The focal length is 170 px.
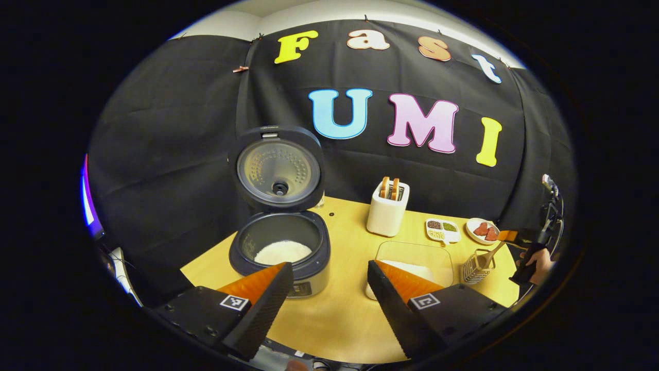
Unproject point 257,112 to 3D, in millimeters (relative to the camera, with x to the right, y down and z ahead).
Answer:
(-465, -561, 891)

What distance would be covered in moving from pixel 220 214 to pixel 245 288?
1.021 m

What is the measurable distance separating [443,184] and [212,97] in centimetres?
141.6

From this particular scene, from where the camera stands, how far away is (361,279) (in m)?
0.383

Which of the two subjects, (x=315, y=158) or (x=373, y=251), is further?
(x=373, y=251)

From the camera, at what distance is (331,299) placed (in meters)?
0.318

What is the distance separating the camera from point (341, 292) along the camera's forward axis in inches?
13.42

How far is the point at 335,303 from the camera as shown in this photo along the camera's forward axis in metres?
0.305

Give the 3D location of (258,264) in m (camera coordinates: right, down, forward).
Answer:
(-0.137, 0.166, 0.266)

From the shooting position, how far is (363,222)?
0.655 m

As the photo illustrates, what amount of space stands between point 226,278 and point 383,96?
1.032 metres

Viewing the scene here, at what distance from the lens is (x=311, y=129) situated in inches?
33.38

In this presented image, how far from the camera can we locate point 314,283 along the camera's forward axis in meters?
0.273

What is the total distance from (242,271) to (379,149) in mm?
773

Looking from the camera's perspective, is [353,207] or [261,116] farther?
[261,116]

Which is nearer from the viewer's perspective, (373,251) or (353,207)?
(373,251)

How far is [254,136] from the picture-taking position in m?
0.300
